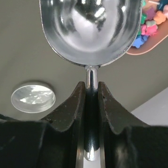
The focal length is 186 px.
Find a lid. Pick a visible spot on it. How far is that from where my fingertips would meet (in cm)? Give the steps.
Where the fingertips would meet: at (93, 85), depth ≈ 14.9 cm
Lid: at (33, 96), depth ≈ 38.6 cm
Forward = object depth - fingertip depth = 38.6 - 14.9 = 23.7 cm
Right of the fingertips ≈ -13.1 cm
Down from the fingertips ≈ 5.6 cm
Distance = √(forward² + right² + down²) = √(23.7² + (-13.1)² + 5.6²) = 27.7 cm
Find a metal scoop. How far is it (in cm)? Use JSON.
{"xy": [91, 2], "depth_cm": 10.1}
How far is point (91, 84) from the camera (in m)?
0.118
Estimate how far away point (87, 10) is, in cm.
10.3
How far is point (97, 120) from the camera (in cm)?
10.9
